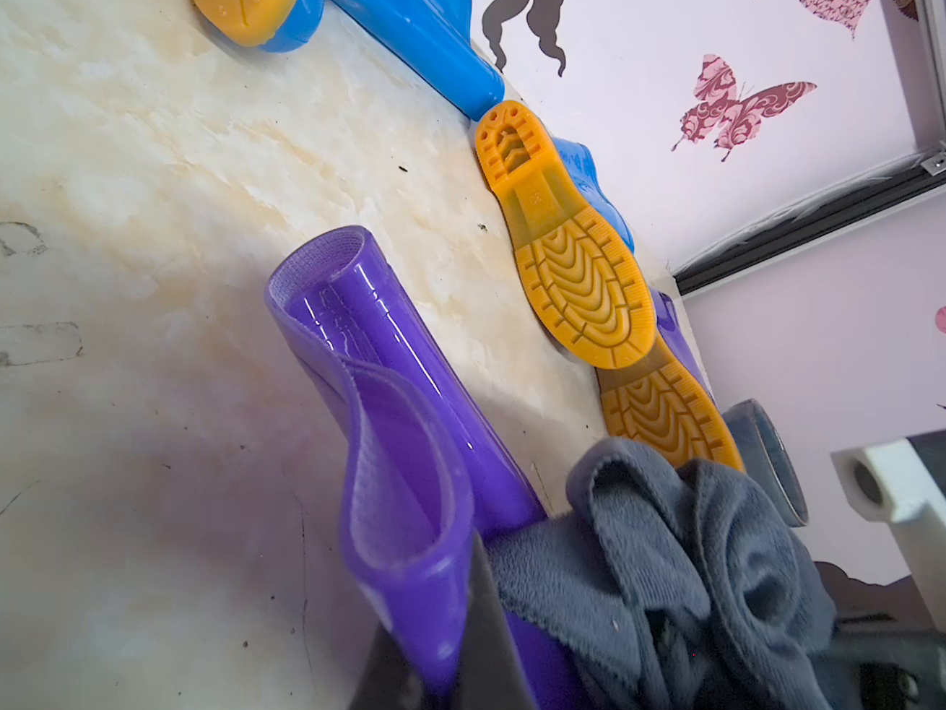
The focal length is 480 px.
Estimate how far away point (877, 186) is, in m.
0.775
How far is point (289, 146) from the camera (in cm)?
27.0
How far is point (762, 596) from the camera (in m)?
0.191
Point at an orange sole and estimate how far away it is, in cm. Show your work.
Position in the image: (577, 265)
Edge pixels: (477, 130), (637, 361)
Span in pixels = √((637 - 477)² + (361 - 130)²) = 281 px
Actual span ≈ 23.3 cm
Distance from the camera = focal length × actual span / span in pixels = 480 × 23.3 / 281 = 39.8 cm
